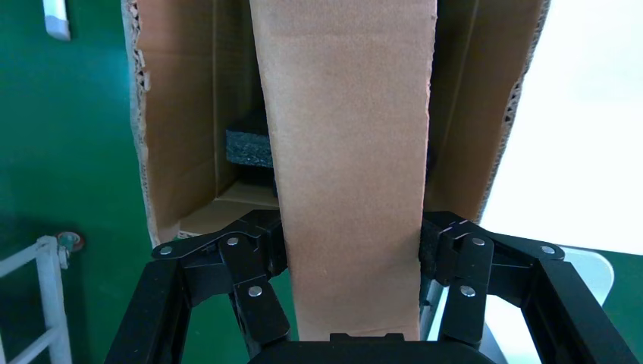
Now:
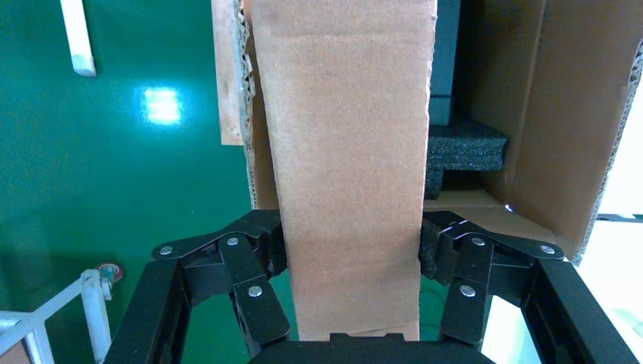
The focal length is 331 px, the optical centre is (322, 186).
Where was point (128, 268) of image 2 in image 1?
[90, 238]
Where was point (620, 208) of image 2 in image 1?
[545, 234]
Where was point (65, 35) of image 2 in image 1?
out of view
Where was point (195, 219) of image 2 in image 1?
hidden
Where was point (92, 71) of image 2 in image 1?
[65, 35]
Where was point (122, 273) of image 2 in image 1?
[83, 243]
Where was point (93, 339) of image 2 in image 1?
[45, 305]
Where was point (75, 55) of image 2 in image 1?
[49, 16]
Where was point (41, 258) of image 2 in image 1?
[1, 219]
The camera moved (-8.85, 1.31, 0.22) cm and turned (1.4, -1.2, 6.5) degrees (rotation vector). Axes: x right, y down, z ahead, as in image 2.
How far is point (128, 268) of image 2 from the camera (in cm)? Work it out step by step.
In image 1: (90, 238)
Lens distortion: small
Without the rotation = (90, 238) rotated by (-1.4, 1.2, -6.5) degrees = (107, 271)
Shift in x = 107 − 128 = -21 px
Pixels from centre = 107 − 322 = -215 px
Depth = (focal length × move right − pixels from centre × move ahead) ÷ shift = (331 × (-8.85) − (-215) × 0.22) ÷ (-21) = (-2929.35 − (-47.3)) ÷ (-21) = -2882.05 ÷ (-21) = 137.2 cm
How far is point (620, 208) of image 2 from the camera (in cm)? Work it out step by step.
In image 1: (545, 234)
Lens distortion: small
Without the rotation = (545, 234) rotated by (-1.4, 1.2, -6.5) degrees = (560, 217)
Shift in x = 560 − 620 = -60 px
Pixels from centre = 560 − 322 = 238 px
Depth = (focal length × move right − pixels from centre × move ahead) ÷ shift = (331 × (-8.85) − 238 × 0.22) ÷ (-60) = (-2929.35 − 52.36) ÷ (-60) = -2981.71 ÷ (-60) = 49.7 cm
